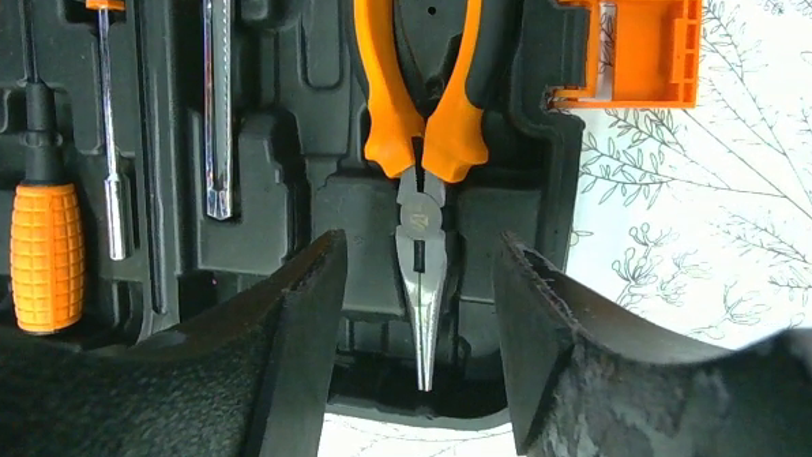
Prompt: If the box drawn around the orange-and-black screwdriver near 48,253 is expanded until it covers the pliers near 453,146 too, which vertical edge of the box stays where it was, the left or right one? Return JSON.
Response: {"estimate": "left"}

Prompt: Which direction should the orange-and-black screwdriver near 48,253 be nudged, left or right, to bring it sideways toward the pliers near 453,146 in the picture? Return JSON.
Response: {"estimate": "right"}

Prompt: Tearing strips off a print of this image starting at its bottom, which of the orange-and-black screwdriver near 48,253 or the pliers near 453,146 is torn away first? Return JSON.
Response: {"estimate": "the orange-and-black screwdriver"}

Prompt: Which of the orange-and-black screwdriver near 48,253 or the pliers near 453,146 has the larger y coordinate if y increases upward in the image? Return JSON.
Response: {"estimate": "the pliers"}

